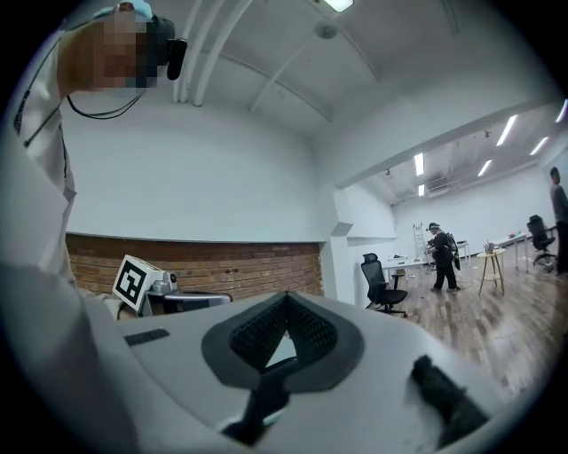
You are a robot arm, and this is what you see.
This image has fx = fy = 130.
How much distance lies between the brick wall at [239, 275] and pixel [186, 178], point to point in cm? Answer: 88cm
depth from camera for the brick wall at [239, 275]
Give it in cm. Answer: 106cm
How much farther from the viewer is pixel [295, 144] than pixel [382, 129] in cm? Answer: 63cm
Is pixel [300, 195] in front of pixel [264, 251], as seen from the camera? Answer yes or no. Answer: no
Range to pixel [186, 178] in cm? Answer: 84cm
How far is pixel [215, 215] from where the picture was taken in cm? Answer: 93cm
